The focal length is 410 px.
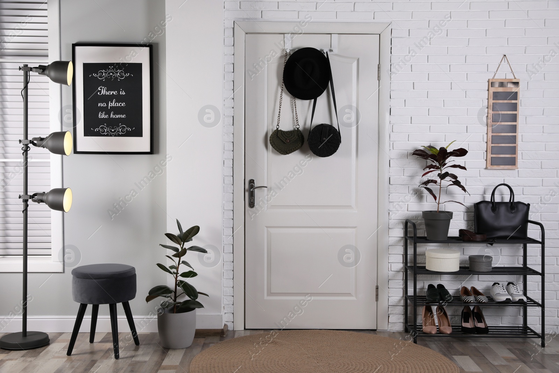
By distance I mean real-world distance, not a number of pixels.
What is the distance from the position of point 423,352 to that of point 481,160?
4.52 ft

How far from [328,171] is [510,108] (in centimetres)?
135

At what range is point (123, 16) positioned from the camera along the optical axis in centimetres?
286

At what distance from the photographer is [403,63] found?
286cm

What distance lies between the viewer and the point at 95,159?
114 inches

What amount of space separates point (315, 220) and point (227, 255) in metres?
0.67

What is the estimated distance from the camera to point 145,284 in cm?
292

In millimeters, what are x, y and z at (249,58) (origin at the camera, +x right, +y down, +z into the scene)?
(-213, -897, 2852)

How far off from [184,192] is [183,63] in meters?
0.87

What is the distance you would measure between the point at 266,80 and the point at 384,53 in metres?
0.85

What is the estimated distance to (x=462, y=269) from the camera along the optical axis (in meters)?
2.82

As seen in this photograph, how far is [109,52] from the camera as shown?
2.84 meters

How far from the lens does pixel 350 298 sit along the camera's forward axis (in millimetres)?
2904

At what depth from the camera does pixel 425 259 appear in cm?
293

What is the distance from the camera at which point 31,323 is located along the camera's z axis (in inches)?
113

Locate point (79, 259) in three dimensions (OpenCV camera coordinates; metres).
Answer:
(-1.43, 0.52, 2.90)

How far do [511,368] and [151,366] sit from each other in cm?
205

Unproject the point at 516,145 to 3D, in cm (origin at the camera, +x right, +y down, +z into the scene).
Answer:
(167, -29, 286)
